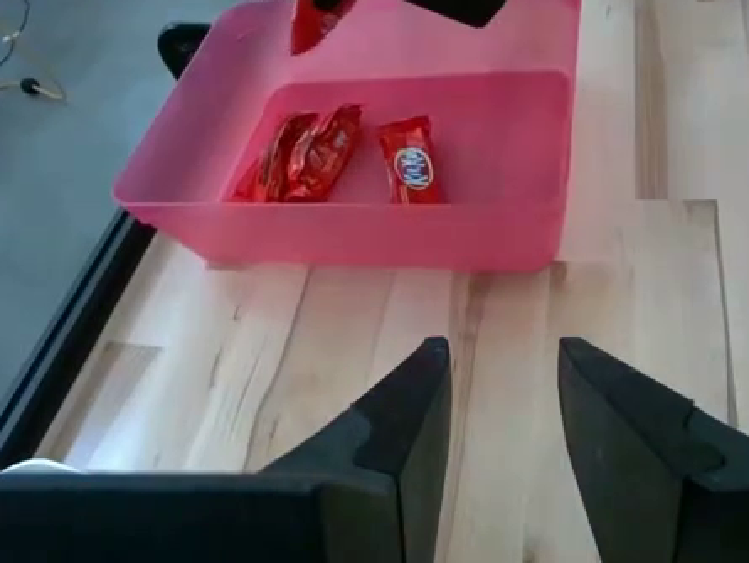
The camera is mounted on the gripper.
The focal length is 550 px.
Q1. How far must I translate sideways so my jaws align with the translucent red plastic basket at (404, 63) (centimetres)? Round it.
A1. 5cm to the left.

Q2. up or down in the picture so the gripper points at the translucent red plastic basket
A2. It has to go up to point at the translucent red plastic basket.

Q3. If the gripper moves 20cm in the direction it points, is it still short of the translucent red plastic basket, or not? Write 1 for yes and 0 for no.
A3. 1

